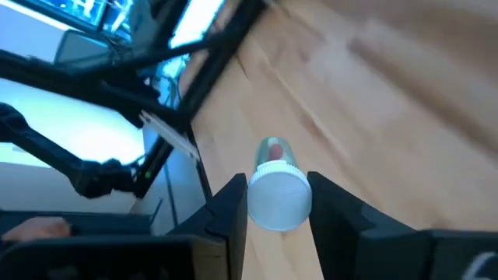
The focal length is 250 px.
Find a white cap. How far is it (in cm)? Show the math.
Location: (278, 191)
Endpoints: (279, 160), (279, 230)
Size in the image = 230 - 160 = 70 px
Physical size ≈ 2.7 cm
Distance = focal length × physical size / size in the image = 250 × 2.7 / 70 = 9.6 cm
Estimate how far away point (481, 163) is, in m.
0.19
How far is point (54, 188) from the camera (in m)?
2.35
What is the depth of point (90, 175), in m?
0.59
